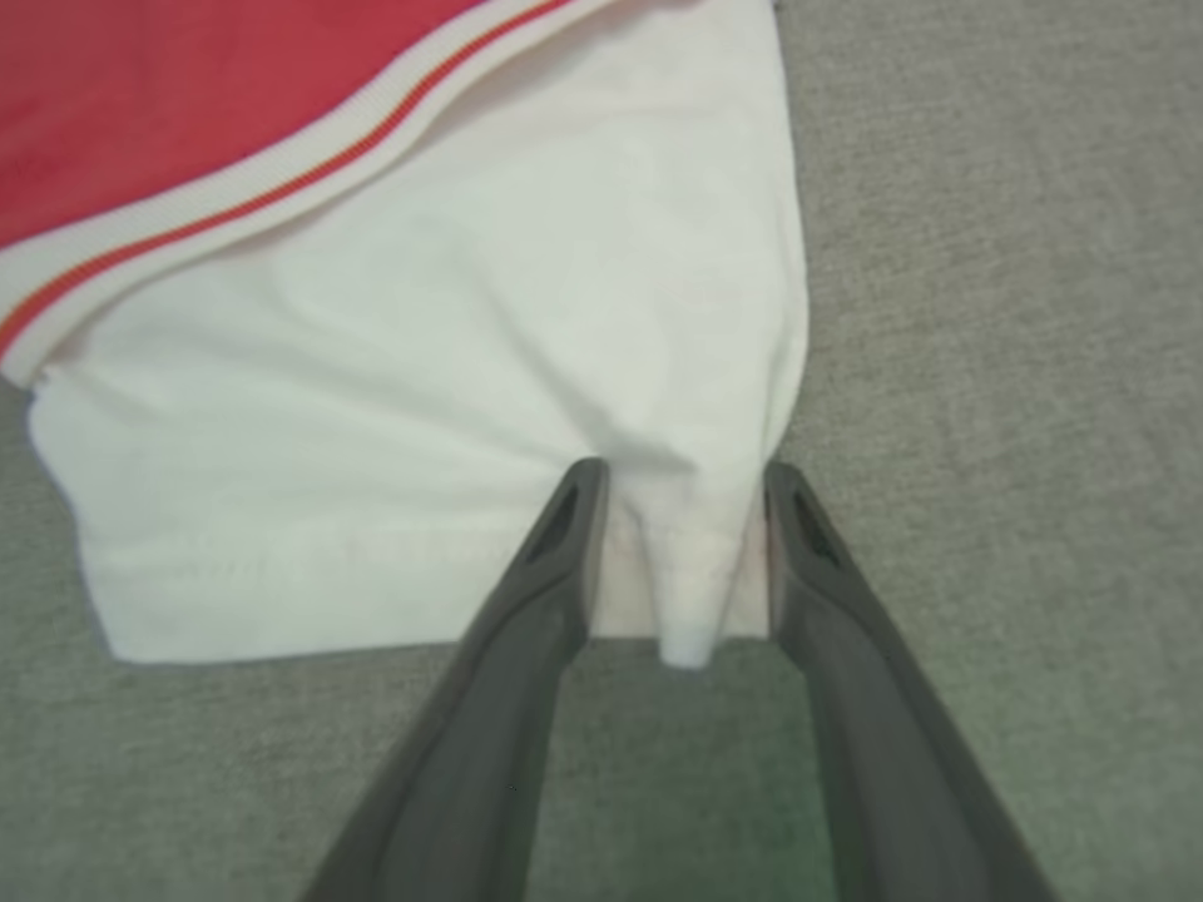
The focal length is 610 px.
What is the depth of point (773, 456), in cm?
9.9
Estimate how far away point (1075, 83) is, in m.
0.113
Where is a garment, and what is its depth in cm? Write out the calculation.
Location: (327, 371)
Opposite edges: (364, 83), (364, 645)
Apparent size = 645 - 83 = 562 px
Real size ≈ 10.1 cm
Distance = focal length · real size / apparent size = 610 · 10.1 / 562 = 11.0 cm
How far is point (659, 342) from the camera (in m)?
0.105
